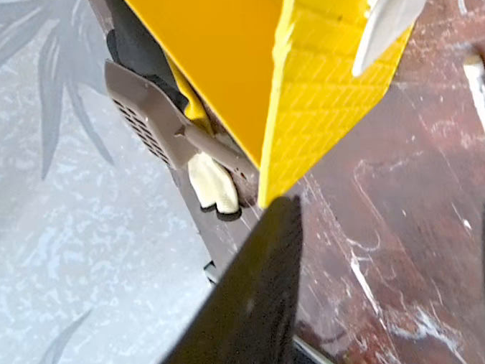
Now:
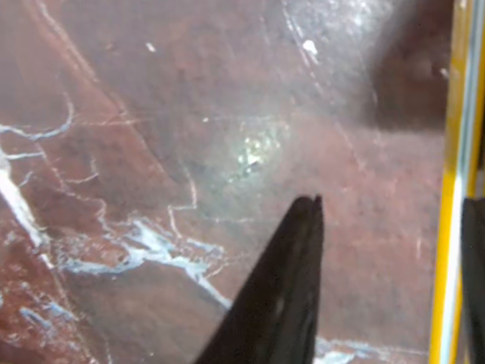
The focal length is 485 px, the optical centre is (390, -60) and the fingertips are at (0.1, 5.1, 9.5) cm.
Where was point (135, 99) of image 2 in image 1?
[403, 238]
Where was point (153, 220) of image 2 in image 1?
[425, 308]
